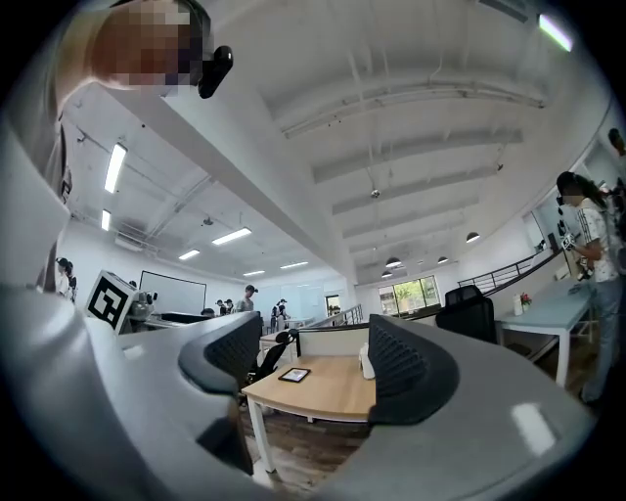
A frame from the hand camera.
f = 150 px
When pixel (x=195, y=174) and pixel (x=352, y=372) are compared by camera distance, the farther is pixel (x=195, y=174).
Seen from the camera, the bottle at (x=364, y=360) lies at a depth of 2.3 feet.
The estimated distance from the bottle at (x=364, y=360) to pixel (x=201, y=173) is 11.3 feet.
Out of pixel (x=220, y=154) and pixel (x=193, y=236), closest to the camera is pixel (x=220, y=154).
Of pixel (x=396, y=226) and pixel (x=201, y=173), the one in front from the camera's view is pixel (x=201, y=173).
Relative to the camera, pixel (x=368, y=127) sits at a depth of 6.6 feet.
